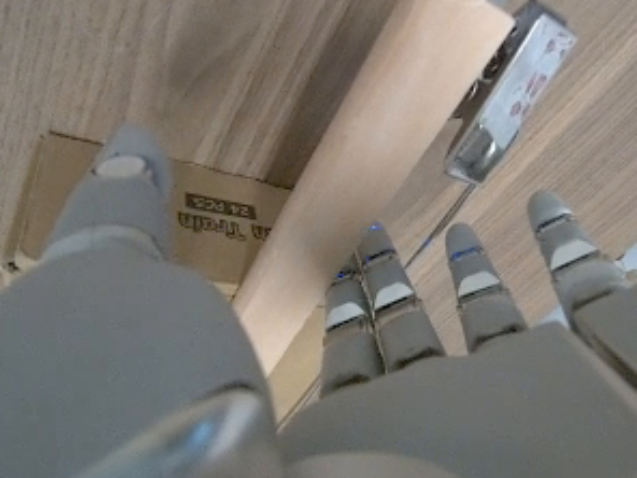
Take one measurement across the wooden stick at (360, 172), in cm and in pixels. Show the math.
Physical span ≈ 2.7 cm
Endpoints: (320, 145), (393, 195)
Apparent span = √((393 - 320)² + (195 - 145)²) = 88 px
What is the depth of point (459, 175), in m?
0.153
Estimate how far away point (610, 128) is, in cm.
29.0
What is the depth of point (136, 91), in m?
0.194
